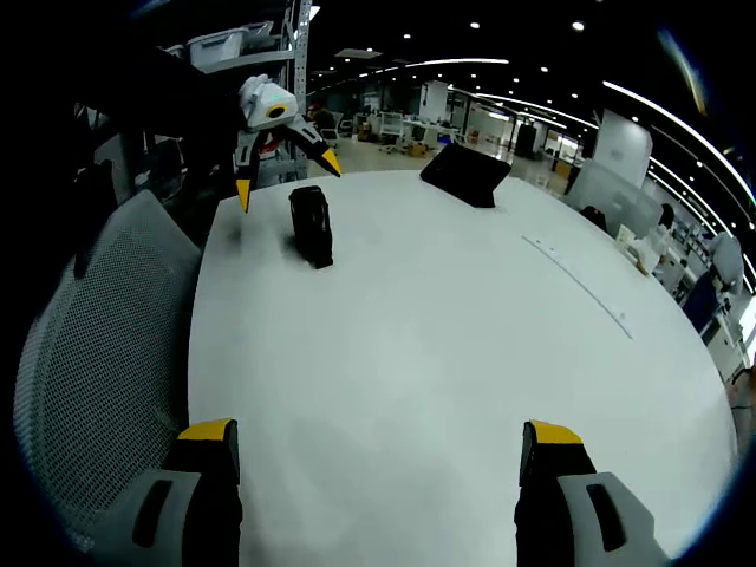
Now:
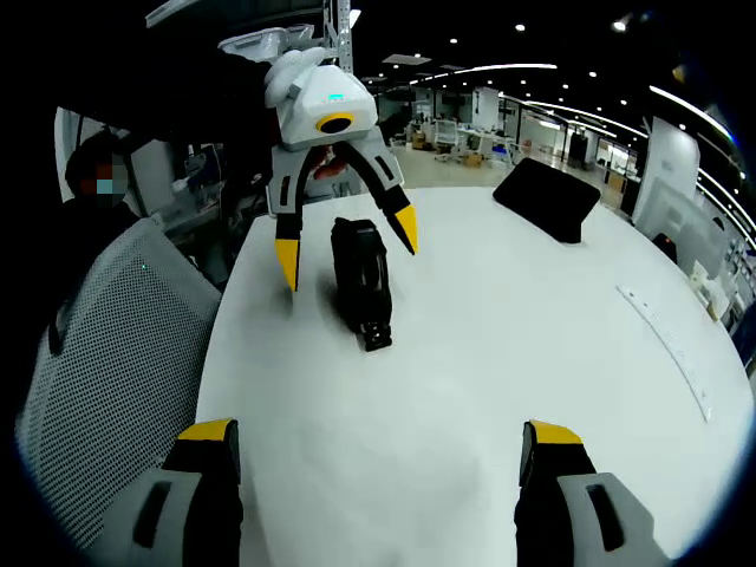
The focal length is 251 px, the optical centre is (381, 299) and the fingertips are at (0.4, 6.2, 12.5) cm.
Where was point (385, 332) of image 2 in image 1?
[328, 254]
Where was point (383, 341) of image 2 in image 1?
[328, 261]
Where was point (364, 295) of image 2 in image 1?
[313, 231]
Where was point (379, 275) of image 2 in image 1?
[323, 217]
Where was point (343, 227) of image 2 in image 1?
[298, 192]
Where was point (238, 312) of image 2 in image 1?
[215, 276]
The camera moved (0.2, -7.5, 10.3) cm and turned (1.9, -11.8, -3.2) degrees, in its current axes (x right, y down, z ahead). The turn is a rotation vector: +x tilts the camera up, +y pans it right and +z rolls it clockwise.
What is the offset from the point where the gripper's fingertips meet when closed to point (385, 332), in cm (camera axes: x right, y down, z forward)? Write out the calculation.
In image 1: (328, 254)
Lens distortion: small
Corrected for the turn = (328, 254) rotated by (-1.9, 11.8, 3.2) degrees = (383, 262)
Parallax in y = 262 − 332 = -70 px
Pixels from centre = 262 − 299 = -37 px
Depth = (focal length × move down − pixels from centre × move ahead) ÷ parallax = (251 × (-7.5) − (-37) × 10.3) ÷ (-70) = (-1882.5 − (-381.1)) ÷ (-70) = -1501.4 ÷ (-70) = 21.4 cm
Right of the camera = (x − centre x) × depth ÷ focal length = (385 − 381) × 21.4 ÷ 251 = 0.3 cm
Down from the camera = (y − centre y) × depth ÷ focal length = (332 − 299) × 21.4 ÷ 251 = 2.8 cm
Offset = (right, down, depth) − fingertips = (0.3, 2.8, 21.4) − (0.4, 6.2, 12.5) = (-0.1, -3.4, 8.9) cm
Would closing now pinch that exact spot? no
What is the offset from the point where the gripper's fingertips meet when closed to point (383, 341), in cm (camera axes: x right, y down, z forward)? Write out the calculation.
In image 1: (328, 261)
Lens distortion: small
Corrected for the turn = (328, 261) rotated by (-1.9, 11.8, 3.2) degrees = (382, 269)
Parallax in y = 269 − 341 = -72 px
Pixels from centre = 269 − 299 = -30 px
Depth = (focal length × move down − pixels from centre × move ahead) ÷ parallax = (251 × (-7.5) − (-30) × 10.3) ÷ (-72) = (-1882.5 − (-309)) ÷ (-72) = -1573.5 ÷ (-72) = 21.9 cm
Right of the camera = (x − centre x) × depth ÷ focal length = (383 − 381) × 21.9 ÷ 251 = 0.2 cm
Down from the camera = (y − centre y) × depth ÷ focal length = (341 − 299) × 21.9 ÷ 251 = 3.7 cm
Offset = (right, down, depth) − fingertips = (0.2, 3.7, 21.9) − (0.4, 6.2, 12.5) = (-0.2, -2.5, 9.4) cm
Would closing now pinch that exact spot? no
